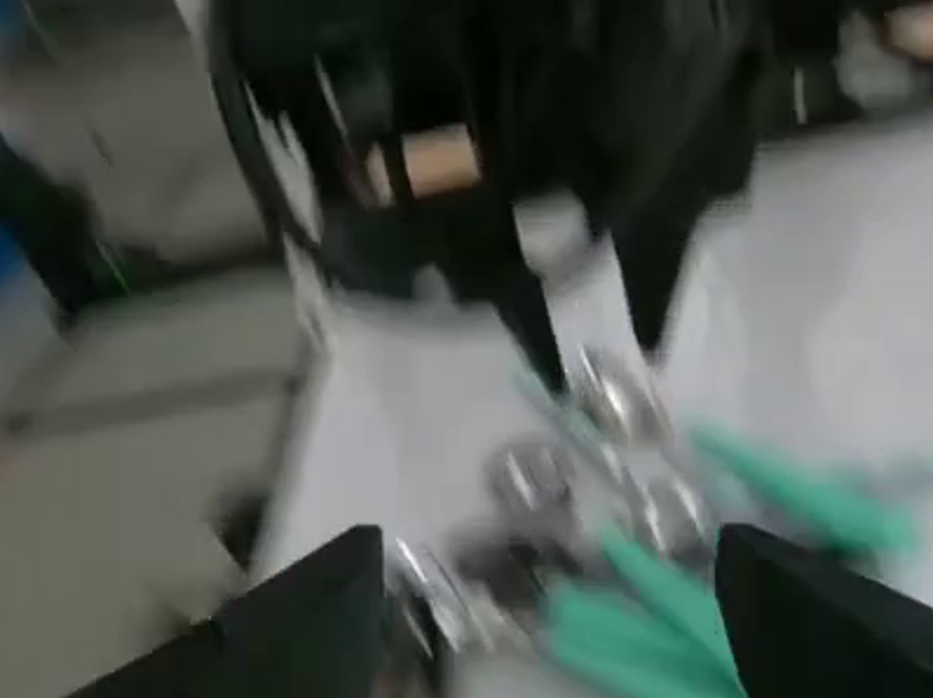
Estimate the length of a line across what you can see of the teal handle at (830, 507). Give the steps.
Real span ≈ 9.9 cm
Edges: (692, 444), (915, 547)
Span in pixels = √((915 − 692)² + (547 − 444)²) = 246 px
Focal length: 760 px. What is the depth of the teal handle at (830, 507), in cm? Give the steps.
Distance from the camera = focal length × real span / span in pixels = 760 × 9.9 / 246 = 30.6 cm
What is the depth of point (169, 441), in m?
2.002
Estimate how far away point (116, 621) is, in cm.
155.8
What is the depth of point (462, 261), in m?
0.246
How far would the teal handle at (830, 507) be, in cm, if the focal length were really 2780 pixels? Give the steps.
Distance from the camera = focal length × real span / span in pixels = 2780 × 9.9 / 246 = 111.9 cm
